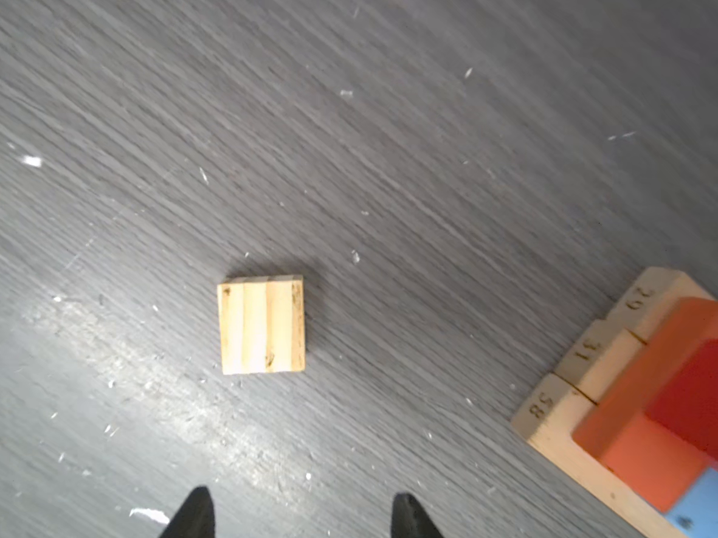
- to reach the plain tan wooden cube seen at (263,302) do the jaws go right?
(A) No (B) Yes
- (A)
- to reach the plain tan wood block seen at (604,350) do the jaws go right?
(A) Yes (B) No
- (A)
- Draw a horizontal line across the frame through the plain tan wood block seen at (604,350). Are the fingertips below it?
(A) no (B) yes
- (B)
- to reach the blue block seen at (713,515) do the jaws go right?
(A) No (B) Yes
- (B)
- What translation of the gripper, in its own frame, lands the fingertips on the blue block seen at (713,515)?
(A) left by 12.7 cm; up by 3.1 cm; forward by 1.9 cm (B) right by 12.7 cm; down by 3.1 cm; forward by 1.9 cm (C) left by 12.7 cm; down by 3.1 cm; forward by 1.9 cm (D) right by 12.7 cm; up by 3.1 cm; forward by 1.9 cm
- (B)
